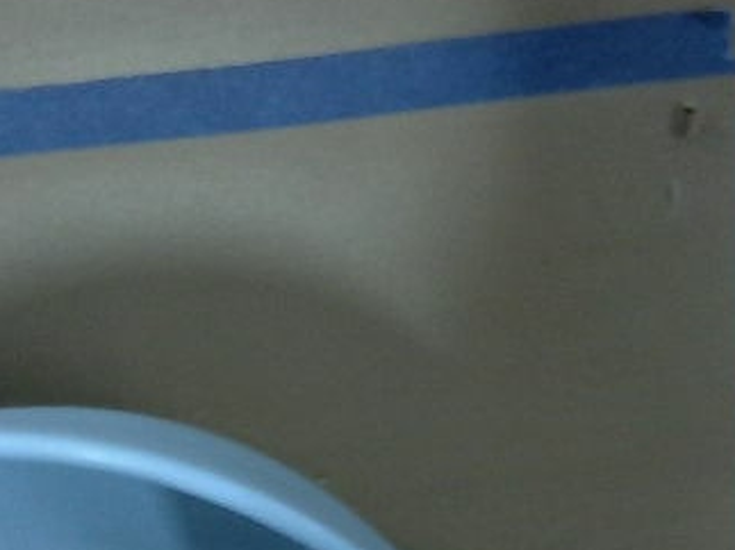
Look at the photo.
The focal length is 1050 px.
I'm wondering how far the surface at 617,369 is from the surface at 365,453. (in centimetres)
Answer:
4.4 cm.
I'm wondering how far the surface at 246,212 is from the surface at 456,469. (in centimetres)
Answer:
5.5 cm.
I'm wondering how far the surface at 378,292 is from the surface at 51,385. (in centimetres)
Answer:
5.6 cm.
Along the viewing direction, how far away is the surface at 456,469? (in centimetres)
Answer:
17.6 cm.
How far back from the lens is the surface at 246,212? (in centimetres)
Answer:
16.7 cm.
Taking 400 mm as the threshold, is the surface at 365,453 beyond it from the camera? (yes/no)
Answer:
No.
